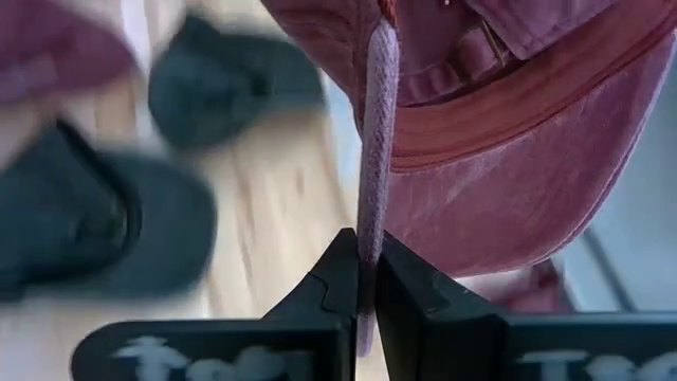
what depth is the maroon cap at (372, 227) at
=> ~3.2in
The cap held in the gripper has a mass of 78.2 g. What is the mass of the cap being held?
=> The held cap has a mass of 78.2 g.
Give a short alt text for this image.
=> Gripper lifting a maroon cap
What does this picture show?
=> A black gripper holds a maroon cap by a strip of its fabric, with more caps blurred on a light wooden surface behind it.
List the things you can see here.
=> There are black gripper fingers with pale lettering, maroon caps, dark greenish-grey caps and a light wooden surface.
